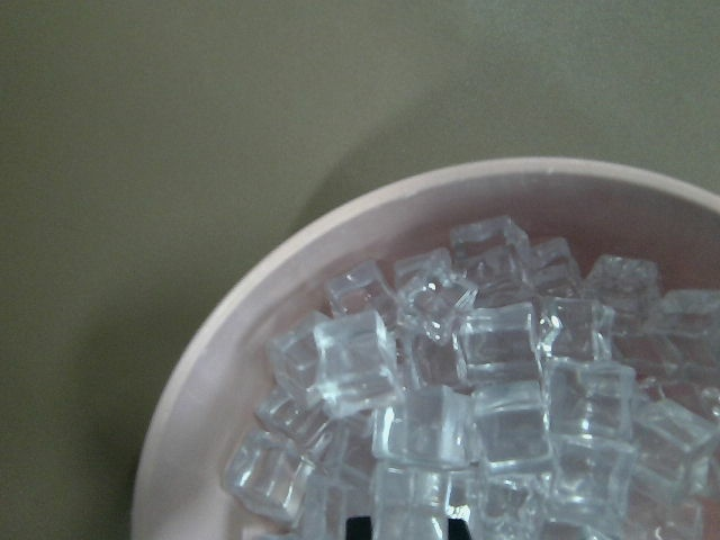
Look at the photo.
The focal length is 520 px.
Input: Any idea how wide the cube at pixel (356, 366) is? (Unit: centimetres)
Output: around 2.4 centimetres
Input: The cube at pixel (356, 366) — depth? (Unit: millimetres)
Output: around 154 millimetres
